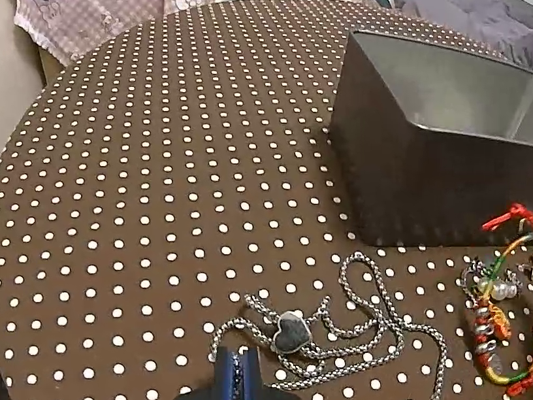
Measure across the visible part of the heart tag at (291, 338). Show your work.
True span ≈ 1.5 cm
Edge pixels: (287, 355), (299, 315)
Span in pixels = sqrt((299 - 287)^2 + (355 - 315)^2) = 42 px
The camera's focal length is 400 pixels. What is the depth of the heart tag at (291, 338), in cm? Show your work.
Depth = focal length * true span / span in pixels = 400 * 1.5 / 42 = 14.3 cm
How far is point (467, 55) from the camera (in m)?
0.186
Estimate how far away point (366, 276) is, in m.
0.169
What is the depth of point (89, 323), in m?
0.150
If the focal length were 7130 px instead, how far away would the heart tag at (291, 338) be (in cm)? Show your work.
Depth = focal length * true span / span in pixels = 7130 * 1.5 / 42 = 254.6 cm
